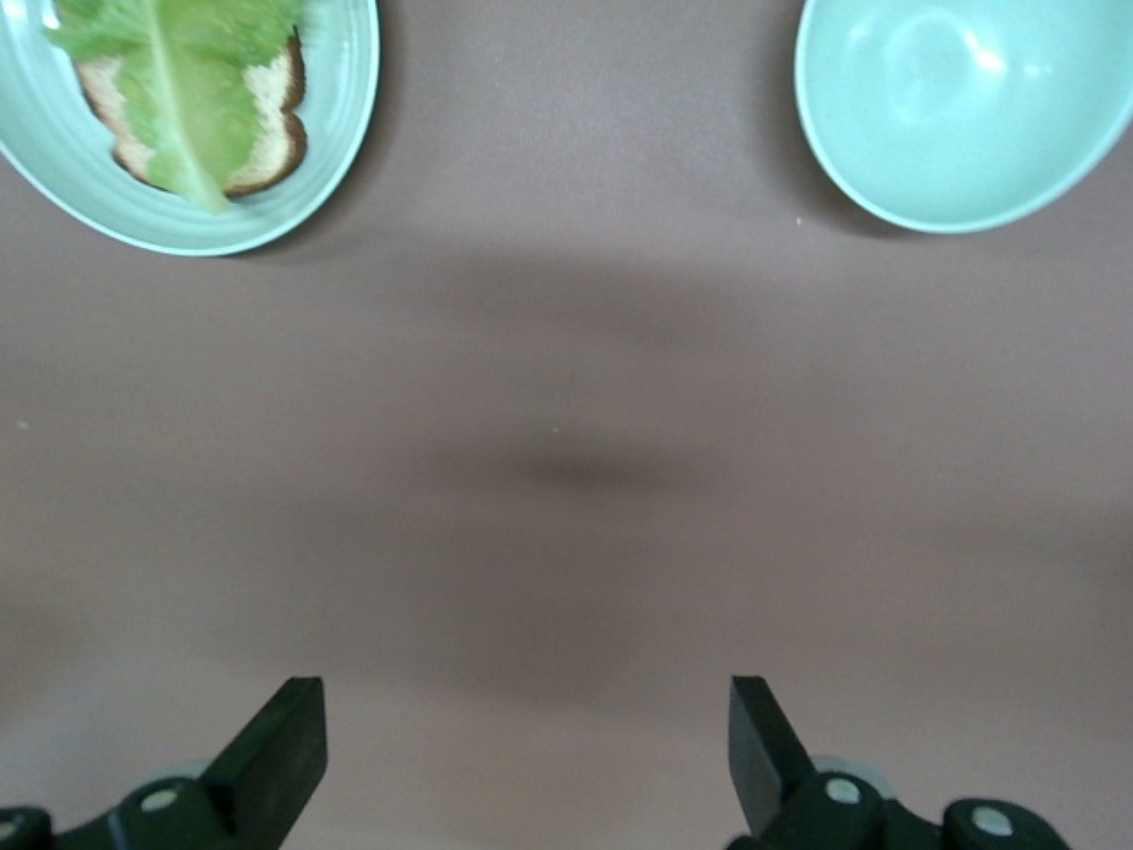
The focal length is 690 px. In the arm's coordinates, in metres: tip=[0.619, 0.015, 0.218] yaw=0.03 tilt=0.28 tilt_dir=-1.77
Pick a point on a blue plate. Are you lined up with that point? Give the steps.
Blue plate: at (53, 140)
Going straight down, the gripper lands at: (578, 403)
Gap right in the picture ≈ -0.251 m
Gap up in the picture ≈ 0.136 m
Picture right, in the arm's axes = (cos(yaw), sin(yaw)) = (cos(0.03), sin(0.03)) = (1.000, 0.030)
Picture up, in the arm's axes = (-sin(yaw), cos(yaw)) = (-0.030, 1.000)
Move = gap right * picture right + gap up * picture up = -0.251 * (1.000, 0.030) + 0.136 * (-0.030, 1.000) = (-0.255, 0.128) m
Target = tip + move = (0.619, 0.015) + (-0.255, 0.128) = (0.364, 0.143) m
Distance to move = sqrt((-0.255)^2 + 0.128^2) = 0.285 m
Lined up (within 0.02 m)? 0.285 >= 0.02, so no
